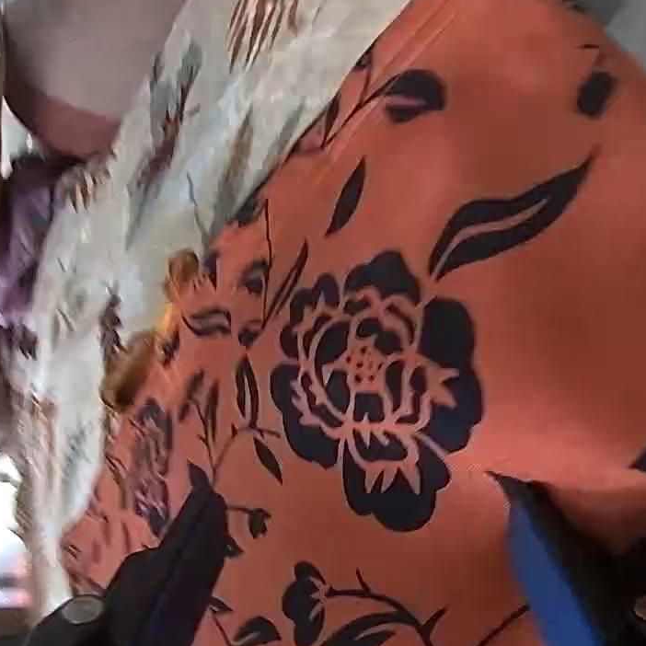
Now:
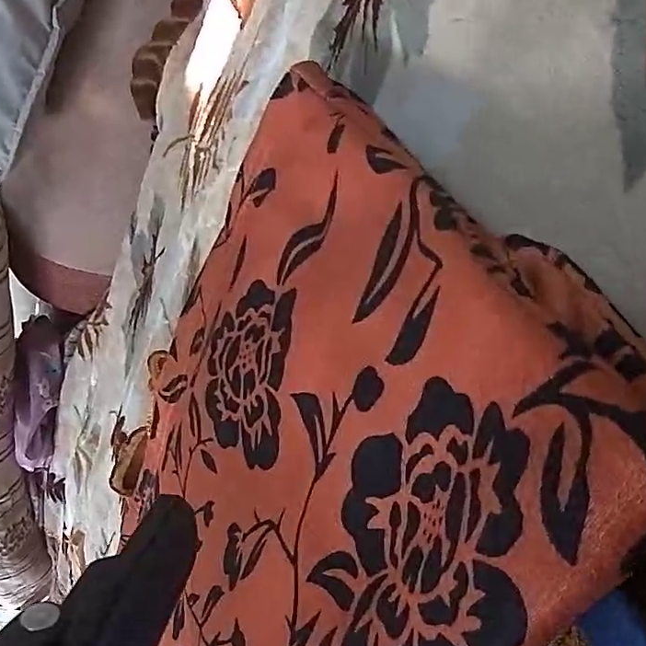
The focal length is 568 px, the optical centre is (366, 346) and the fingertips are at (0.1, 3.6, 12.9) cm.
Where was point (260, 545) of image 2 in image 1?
[378, 629]
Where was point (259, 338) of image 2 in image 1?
[393, 351]
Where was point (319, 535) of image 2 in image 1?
out of view
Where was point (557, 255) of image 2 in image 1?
out of view
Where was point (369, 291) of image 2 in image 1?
out of view
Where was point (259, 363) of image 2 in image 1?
[395, 392]
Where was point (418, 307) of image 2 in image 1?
out of view
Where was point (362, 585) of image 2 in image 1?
out of view
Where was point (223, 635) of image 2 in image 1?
out of view
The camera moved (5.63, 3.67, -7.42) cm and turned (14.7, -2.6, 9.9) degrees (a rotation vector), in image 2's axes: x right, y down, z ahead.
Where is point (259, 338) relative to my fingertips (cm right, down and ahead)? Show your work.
Same point in image 1: (393, 351)
Lens distortion: small
Without the rotation = (393, 351) rotated by (-14.7, 2.6, -9.9) degrees = (434, 493)
Parallax in x = 434 - 259 = 175 px
Pixels from centre = 434 - 366 = 68 px
Depth = (focal length * move right - pixels from centre * move ahead) / parallax = (568 * 5.63 - 68 * (-7.42)) / 175 = (3197.84 - (-504.56)) / 175 = 3702.4 / 175 = 21.2 cm
Right of the camera = (x - centre x) * depth / focal length = (259 - 366) * 21.2 / 568 = -4.0 cm
Down from the camera = (y - centre y) * depth / focal length = (338 - 346) * 21.2 / 568 = -0.3 cm
Offset = (right, down, depth) - fingertips = (-4.0, -0.3, 21.2) - (0.1, 3.6, 12.9) = (-4.1, -3.9, 8.3) cm
Between the fingers? no
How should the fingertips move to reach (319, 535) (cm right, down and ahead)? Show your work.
Same point in image 1: out of view, so can't triangulate
Estimated depth ≈ 15.5 cm
Right of the camera ≈ -1.3 cm
Down from the camera ≈ 5.4 cm
Offset = (right, down, depth) - fingertips = (-1.3, 5.4, 15.5) - (0.1, 3.6, 12.9) = (-1.4, 1.8, 2.6) cm
Between the fingers? no
